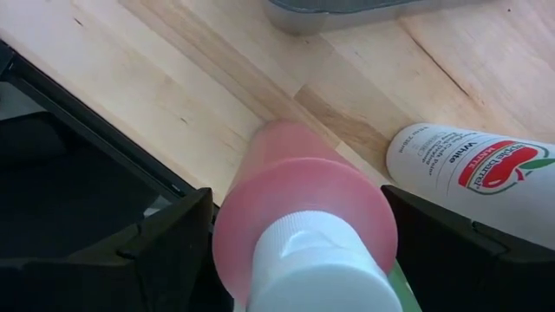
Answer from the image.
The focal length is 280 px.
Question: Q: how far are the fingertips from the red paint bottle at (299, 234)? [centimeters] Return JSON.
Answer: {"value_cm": 5.1}

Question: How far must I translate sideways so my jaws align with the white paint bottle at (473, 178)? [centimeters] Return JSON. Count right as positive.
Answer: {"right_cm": 7.3}

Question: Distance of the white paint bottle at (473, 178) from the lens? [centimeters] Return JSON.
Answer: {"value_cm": 11.9}

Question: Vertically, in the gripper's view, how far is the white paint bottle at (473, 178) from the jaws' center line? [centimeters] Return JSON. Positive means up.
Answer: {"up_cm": 0.5}

